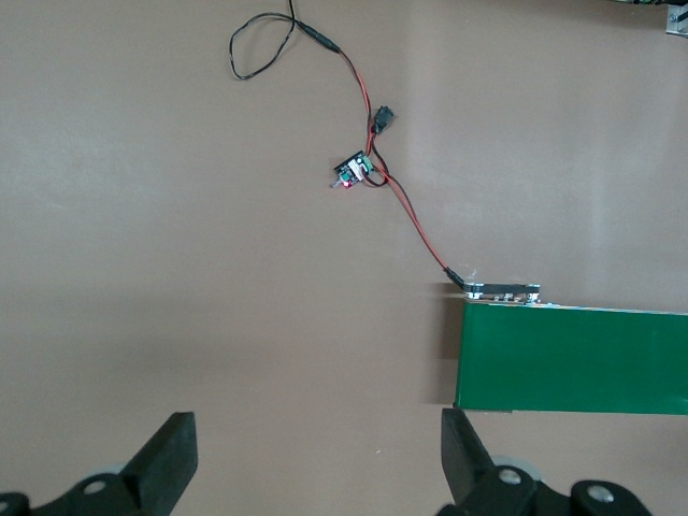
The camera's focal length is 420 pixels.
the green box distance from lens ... 57.6 cm
